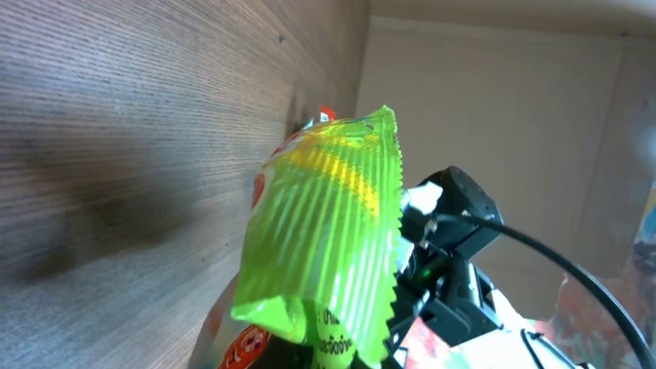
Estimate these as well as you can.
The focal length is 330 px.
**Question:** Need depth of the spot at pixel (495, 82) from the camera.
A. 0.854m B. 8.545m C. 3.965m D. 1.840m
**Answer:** A

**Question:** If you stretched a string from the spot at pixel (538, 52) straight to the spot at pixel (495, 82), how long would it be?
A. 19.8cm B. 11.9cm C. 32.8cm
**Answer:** B

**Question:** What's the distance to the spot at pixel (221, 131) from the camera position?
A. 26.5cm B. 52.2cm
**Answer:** A

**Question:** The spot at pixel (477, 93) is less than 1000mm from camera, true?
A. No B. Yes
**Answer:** B

